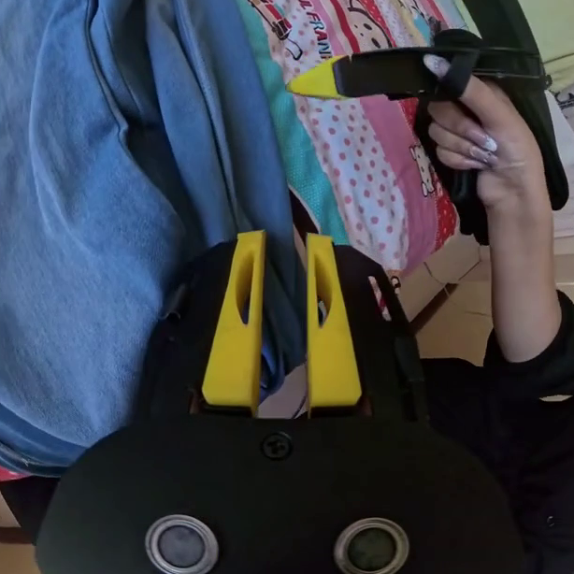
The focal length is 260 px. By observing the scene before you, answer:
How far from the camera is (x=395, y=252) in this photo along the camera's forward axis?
27.4 centimetres

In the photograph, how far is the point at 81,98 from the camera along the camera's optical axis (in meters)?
0.094

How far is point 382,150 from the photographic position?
27.1cm

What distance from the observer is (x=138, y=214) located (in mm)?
109

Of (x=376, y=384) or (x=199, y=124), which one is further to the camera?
(x=199, y=124)

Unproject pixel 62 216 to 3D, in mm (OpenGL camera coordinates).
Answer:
(-117, 31, -103)

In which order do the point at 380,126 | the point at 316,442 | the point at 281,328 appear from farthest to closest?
the point at 380,126 → the point at 281,328 → the point at 316,442

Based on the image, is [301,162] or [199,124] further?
[301,162]

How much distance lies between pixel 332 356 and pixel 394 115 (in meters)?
0.361

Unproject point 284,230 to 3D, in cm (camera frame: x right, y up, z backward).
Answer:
(-0.2, 3.8, -17.8)

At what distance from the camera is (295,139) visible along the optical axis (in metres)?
0.205

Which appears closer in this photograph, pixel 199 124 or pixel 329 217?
pixel 199 124

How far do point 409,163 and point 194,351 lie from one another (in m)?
0.343

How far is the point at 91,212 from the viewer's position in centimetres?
10.6

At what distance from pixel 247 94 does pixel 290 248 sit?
0.386ft

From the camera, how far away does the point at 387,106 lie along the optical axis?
0.288 m

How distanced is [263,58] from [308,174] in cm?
12.7

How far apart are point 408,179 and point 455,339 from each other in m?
1.168

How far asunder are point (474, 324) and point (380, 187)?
4.241 feet

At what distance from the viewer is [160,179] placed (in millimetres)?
133

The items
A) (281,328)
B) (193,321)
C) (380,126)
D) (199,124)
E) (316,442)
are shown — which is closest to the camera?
(316,442)

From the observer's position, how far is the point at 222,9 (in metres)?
0.140

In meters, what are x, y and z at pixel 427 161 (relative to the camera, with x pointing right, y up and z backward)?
(0.213, 0.181, -0.331)
